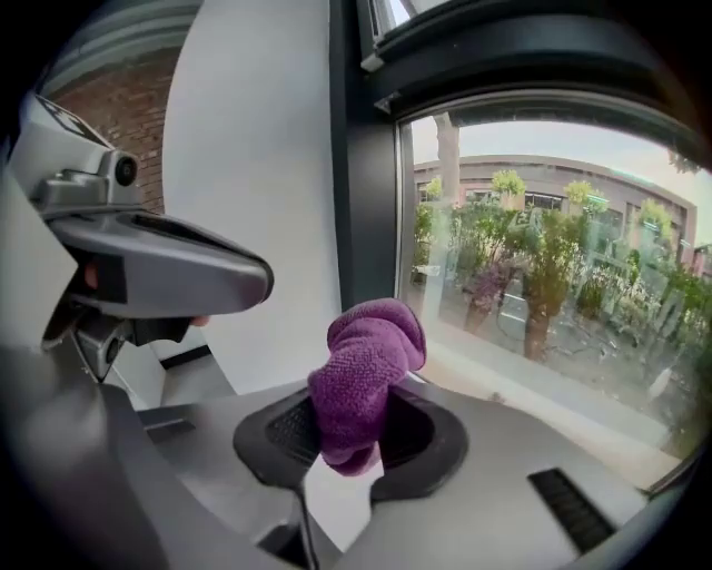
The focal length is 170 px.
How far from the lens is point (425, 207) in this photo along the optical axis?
0.957ft

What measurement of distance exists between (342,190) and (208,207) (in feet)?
0.630

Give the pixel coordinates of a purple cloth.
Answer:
(364, 372)

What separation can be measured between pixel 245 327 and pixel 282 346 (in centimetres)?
7.9

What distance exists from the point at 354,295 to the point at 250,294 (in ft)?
0.775

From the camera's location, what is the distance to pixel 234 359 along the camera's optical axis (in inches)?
9.35

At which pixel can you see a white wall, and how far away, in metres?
[263,156], 0.181 metres

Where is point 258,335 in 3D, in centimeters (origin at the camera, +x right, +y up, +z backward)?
(-16.3, -8.0, -25.6)

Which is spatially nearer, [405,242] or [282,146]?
[282,146]

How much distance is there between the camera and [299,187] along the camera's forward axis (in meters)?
0.227

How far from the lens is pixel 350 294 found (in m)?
0.301

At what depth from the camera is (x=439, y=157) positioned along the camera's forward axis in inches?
9.33

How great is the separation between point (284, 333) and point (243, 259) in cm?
25.5

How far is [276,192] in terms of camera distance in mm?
211

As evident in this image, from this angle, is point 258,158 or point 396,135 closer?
point 258,158

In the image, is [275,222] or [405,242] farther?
[405,242]

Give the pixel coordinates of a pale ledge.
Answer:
[522, 385]

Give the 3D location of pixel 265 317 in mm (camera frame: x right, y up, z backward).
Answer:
(-148, -48, -256)

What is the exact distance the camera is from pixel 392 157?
0.254 meters

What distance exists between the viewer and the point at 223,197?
0.566ft
